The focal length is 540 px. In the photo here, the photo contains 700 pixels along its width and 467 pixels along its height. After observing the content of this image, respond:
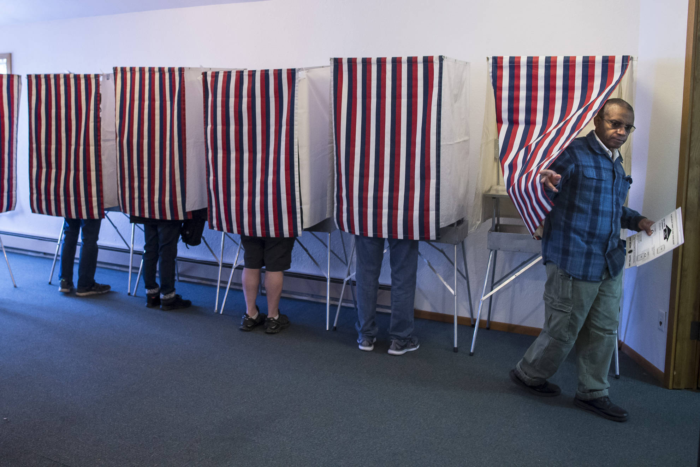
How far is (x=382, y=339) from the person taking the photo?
322 cm

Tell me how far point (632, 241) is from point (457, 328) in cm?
138

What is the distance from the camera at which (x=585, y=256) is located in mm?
2215

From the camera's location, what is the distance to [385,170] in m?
2.85

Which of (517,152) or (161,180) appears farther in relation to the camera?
(161,180)

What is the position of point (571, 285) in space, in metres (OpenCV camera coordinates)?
(0.93, 0.22, 2.25)

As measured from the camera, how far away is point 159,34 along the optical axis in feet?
14.5

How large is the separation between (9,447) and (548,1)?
3412 millimetres

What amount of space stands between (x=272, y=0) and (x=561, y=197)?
2.69 metres

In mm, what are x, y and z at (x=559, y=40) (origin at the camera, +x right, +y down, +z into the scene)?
(1211, -1116, 3113)

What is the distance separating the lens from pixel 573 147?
7.37 ft

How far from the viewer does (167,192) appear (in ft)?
11.4

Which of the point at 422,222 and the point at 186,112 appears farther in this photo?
the point at 186,112

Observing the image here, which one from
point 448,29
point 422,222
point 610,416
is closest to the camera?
point 610,416

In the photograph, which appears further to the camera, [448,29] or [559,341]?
[448,29]

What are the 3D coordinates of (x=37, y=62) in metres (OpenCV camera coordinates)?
(-3.00, -1.64, 5.16)

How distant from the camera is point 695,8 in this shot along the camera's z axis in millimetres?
2377

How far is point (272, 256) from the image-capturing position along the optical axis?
10.6 feet

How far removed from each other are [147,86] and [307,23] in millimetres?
1201

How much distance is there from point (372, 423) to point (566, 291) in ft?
3.22

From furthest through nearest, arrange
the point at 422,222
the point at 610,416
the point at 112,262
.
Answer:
1. the point at 112,262
2. the point at 422,222
3. the point at 610,416

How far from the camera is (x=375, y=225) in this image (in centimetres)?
289

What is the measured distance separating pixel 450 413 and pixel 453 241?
38.6 inches
